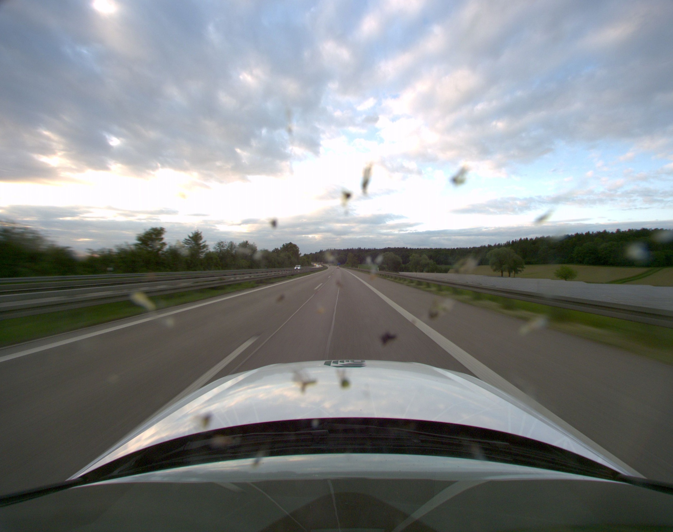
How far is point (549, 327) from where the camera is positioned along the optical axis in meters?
5.89

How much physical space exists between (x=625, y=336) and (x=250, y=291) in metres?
15.4

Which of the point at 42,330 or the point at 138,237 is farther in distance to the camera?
the point at 138,237

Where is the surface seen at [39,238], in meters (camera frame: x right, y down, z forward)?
(-27.54, -2.34, 23.00)

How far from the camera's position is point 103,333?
5.82 meters

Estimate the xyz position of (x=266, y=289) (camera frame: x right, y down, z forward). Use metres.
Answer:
(-4.89, 1.63, 16.53)

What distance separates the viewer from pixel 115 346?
15.9ft

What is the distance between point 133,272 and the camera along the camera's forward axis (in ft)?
108

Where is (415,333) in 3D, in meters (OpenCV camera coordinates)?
(1.64, 1.50, 5.54)

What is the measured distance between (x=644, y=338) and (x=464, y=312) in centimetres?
373

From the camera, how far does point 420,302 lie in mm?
10073

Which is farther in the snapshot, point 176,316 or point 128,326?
point 176,316

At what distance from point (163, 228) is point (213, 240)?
18799 mm

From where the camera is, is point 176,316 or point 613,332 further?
point 176,316

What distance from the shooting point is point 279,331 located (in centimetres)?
576

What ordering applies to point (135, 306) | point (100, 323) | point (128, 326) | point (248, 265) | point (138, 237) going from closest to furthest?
point (128, 326) < point (100, 323) < point (135, 306) < point (138, 237) < point (248, 265)

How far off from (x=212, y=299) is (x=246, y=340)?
7547mm

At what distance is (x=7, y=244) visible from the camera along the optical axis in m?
20.6

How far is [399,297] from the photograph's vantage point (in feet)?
38.7

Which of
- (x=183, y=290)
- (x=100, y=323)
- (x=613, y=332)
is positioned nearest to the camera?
(x=613, y=332)

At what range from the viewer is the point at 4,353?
452cm

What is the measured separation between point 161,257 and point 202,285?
31.6 meters

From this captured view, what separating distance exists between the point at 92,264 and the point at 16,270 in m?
6.72
